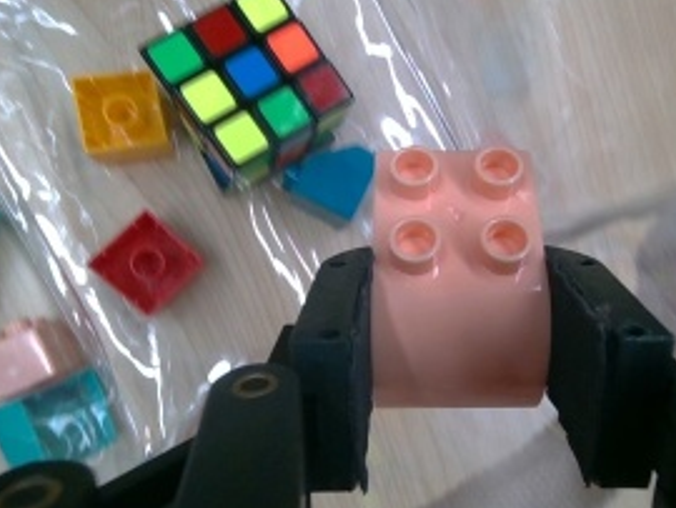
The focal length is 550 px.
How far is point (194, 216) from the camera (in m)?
0.24
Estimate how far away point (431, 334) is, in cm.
9.5
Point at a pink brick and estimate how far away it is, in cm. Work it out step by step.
Location: (459, 271)
Opposite edges: (374, 277), (547, 277)
Size in pixels = 547 − 374 = 173 px
Actual size ≈ 3.1 cm
Distance from the camera = focal length × actual size / size in pixels = 550 × 3.1 / 173 = 9.9 cm
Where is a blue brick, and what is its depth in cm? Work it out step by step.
Location: (329, 178)
Opposite edges: (313, 206), (342, 148)
Size in pixels = √((342 − 313)² + (206 − 148)²) = 65 px
Actual size ≈ 3.1 cm
Distance from the camera = focal length × actual size / size in pixels = 550 × 3.1 / 65 = 26.2 cm
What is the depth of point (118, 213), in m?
0.24
